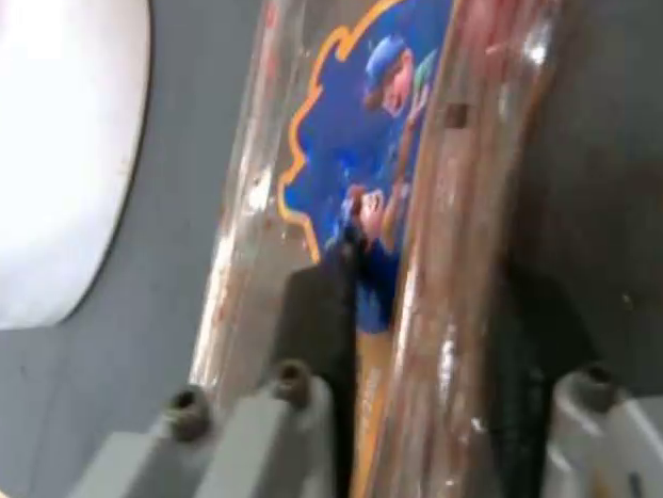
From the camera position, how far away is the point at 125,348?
303 millimetres

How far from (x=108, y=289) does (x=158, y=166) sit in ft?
0.226

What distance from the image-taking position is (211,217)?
262 millimetres

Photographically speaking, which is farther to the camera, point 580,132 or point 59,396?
point 59,396

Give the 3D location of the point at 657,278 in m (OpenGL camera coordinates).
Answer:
(0.083, -0.006, -0.126)

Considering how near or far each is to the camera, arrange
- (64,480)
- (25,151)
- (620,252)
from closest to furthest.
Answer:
(620,252) → (25,151) → (64,480)

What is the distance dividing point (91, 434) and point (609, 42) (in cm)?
31.0

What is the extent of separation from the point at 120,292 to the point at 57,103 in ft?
0.305

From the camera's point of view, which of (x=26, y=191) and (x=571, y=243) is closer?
(x=571, y=243)

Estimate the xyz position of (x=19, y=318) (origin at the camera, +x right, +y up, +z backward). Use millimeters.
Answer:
(-177, -30, -308)

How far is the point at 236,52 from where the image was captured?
265mm

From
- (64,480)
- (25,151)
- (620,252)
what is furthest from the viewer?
(64,480)

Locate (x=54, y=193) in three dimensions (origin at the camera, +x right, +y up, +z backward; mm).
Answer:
(-133, 20, -262)

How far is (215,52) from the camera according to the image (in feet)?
0.909

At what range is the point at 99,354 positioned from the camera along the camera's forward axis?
1.058 ft

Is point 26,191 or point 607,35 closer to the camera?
point 607,35

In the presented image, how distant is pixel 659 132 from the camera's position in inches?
5.14

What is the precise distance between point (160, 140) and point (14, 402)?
0.710 feet

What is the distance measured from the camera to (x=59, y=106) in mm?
253

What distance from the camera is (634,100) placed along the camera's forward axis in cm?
13.6

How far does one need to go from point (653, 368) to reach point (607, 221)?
3.1 cm

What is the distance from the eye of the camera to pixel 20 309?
0.302 meters

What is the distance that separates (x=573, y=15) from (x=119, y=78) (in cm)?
22.2
